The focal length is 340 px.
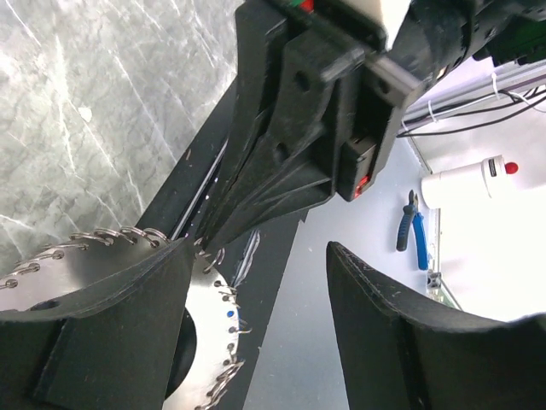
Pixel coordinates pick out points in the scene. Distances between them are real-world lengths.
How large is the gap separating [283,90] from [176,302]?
89mm

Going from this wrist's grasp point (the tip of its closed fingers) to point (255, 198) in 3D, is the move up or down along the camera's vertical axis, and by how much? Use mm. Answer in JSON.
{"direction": "up", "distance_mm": 22}

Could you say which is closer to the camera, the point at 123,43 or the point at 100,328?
the point at 100,328

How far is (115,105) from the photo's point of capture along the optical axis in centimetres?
24.8

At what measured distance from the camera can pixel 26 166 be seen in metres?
0.198

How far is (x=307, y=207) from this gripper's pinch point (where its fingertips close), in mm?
55

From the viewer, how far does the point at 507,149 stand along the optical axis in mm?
765

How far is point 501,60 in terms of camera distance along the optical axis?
0.196m

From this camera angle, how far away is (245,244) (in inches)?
12.35

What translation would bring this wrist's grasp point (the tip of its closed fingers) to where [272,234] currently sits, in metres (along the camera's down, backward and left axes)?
(0.010, -0.192, -0.007)

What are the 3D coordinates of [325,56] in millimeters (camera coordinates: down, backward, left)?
(-49, -108, -17)

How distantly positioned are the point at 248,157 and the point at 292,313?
230 mm

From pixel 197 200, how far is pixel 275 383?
0.597 feet

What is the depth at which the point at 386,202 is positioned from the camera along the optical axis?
0.578 meters

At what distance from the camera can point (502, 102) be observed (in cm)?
57.4

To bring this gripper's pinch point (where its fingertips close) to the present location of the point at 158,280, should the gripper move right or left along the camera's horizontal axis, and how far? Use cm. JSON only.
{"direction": "left", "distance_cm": 3.0}

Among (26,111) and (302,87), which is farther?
(26,111)

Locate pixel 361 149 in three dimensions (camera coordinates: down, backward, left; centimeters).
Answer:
(-2.6, -15.1, -4.0)

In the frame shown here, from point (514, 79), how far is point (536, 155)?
0.941 ft

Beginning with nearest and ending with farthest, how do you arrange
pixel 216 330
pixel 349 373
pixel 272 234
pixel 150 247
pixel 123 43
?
pixel 349 373 → pixel 150 247 → pixel 216 330 → pixel 123 43 → pixel 272 234

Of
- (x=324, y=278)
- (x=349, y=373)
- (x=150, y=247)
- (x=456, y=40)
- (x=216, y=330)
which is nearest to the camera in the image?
(x=349, y=373)

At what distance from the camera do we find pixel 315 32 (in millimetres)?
112

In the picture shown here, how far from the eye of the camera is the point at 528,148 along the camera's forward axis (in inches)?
29.11

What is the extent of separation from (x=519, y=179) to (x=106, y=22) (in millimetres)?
880

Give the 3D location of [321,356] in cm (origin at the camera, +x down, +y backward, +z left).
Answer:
(16.3, -36.3, -5.4)

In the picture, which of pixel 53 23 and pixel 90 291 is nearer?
pixel 90 291
